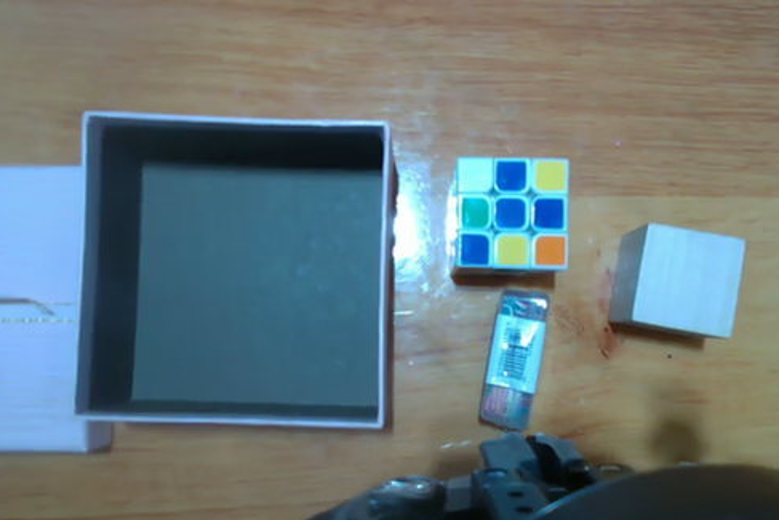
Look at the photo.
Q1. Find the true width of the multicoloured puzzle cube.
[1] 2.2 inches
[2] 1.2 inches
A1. 1

